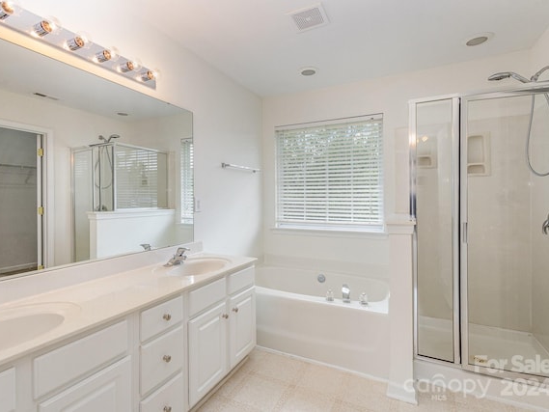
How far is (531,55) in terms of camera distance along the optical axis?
2.42 meters

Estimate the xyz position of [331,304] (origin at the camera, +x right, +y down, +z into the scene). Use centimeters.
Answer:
(43, 75, 218)

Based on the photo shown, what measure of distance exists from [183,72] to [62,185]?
52.0 inches

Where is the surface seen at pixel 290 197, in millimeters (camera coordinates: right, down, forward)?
(197, -106, 3503)

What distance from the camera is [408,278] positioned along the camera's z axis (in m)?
1.89

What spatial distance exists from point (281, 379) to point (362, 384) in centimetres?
56

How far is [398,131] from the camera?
9.50ft

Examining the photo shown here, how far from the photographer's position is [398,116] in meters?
2.89

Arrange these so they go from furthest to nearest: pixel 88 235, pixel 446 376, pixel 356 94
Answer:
pixel 356 94, pixel 446 376, pixel 88 235

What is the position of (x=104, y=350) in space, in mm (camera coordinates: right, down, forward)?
(-668, 569, 1095)

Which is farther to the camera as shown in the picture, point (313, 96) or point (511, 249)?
point (313, 96)

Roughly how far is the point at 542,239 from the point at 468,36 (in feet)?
5.33

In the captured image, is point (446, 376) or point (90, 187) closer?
point (90, 187)

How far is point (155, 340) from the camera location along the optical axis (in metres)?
1.33

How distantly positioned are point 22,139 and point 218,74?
5.83 feet

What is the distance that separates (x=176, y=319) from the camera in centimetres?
145

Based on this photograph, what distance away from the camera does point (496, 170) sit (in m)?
2.37

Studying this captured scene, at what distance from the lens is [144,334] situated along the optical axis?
4.16 ft

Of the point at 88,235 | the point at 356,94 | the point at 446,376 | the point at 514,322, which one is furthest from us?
the point at 356,94

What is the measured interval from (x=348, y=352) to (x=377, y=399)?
13.7 inches

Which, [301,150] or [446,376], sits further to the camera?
[301,150]

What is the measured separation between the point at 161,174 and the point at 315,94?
202 centimetres

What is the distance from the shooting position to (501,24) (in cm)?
206
